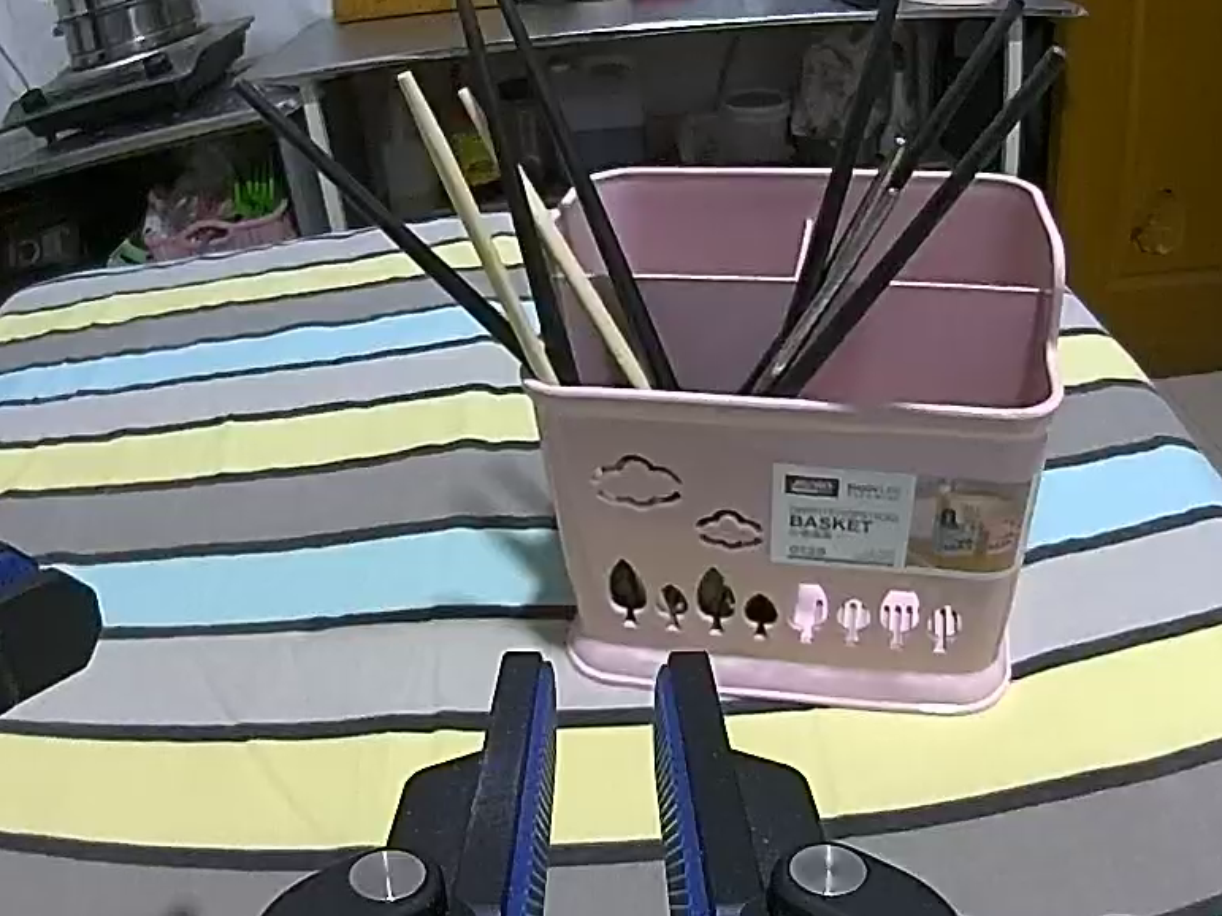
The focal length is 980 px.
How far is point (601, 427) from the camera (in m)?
0.265
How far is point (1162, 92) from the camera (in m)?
1.336
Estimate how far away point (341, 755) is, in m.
0.296
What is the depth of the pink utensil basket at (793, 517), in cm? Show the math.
True span ≈ 13.7 cm
Edge pixels: (539, 430), (1046, 445)
Span in the image = sqrt((1046 - 539)^2 + (445 - 430)^2) = 507 px
Depth = focal length * true span / span in the image = 980 * 13.7 / 507 = 26.5 cm
